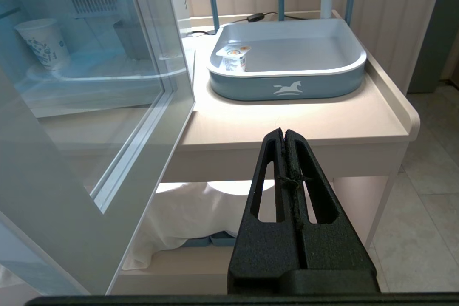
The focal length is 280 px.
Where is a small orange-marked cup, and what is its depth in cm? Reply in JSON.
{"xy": [234, 59], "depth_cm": 58.7}
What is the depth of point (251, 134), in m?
0.48
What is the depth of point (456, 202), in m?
1.43
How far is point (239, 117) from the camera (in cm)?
52.4
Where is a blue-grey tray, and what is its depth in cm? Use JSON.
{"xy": [285, 80], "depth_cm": 53.4}
